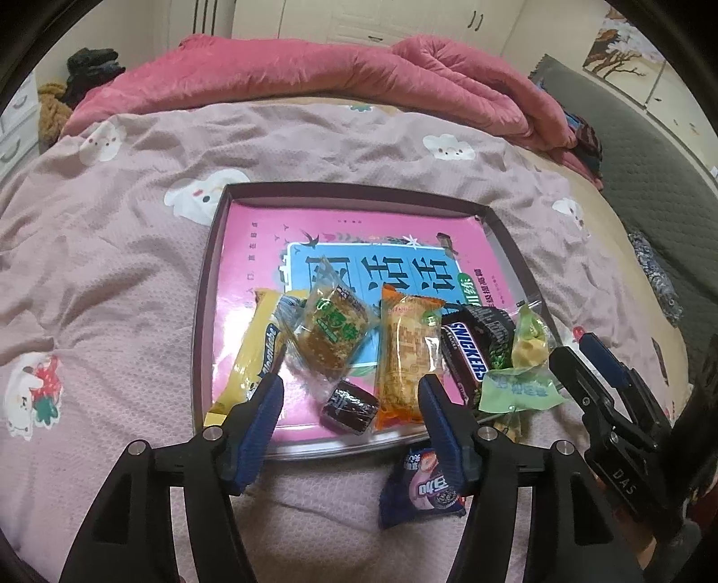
Prompt: Give your best guess for how wide the small dark sweet is.
A. 1.1 in B. 2.2 in C. 0.6 in
Response: A.

Prompt: So how far away from us is the yellow bar in this picture?
A. 13.3 in B. 8.9 in C. 6.0 in
Response: C.

Prompt: When you look at this photo, can you tell me which of the two, the tray or the glossy pink book, is positioned farther away from the camera that took it?
A. the glossy pink book B. the tray
Response: A.

Prompt: I need to know which is nearer the camera, the small dark sweet or the orange-ended wafer pack.
A. the small dark sweet B. the orange-ended wafer pack
Response: A.

Prompt: How far are the yellow bar seen at (x=255, y=354) and the small dark sweet seen at (x=350, y=406) from each other?
A. 0.4 in B. 1.4 in C. 2.5 in D. 0.8 in
Response: C.

Prompt: Give me the direct distance from the dark blue Oreo-style packet seen at (x=419, y=489) to the glossy pink book seen at (x=359, y=233).
A. 4.5 in B. 16.8 in C. 2.3 in D. 8.7 in
Response: D.

